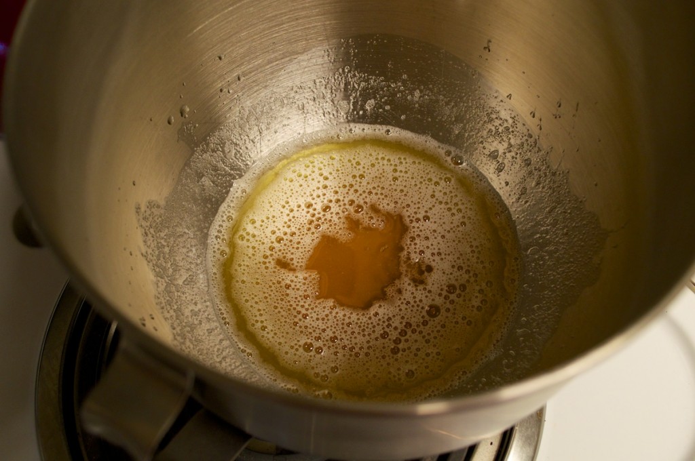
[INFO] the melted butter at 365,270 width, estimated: 11.5 centimetres
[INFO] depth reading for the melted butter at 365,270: 31.2 centimetres
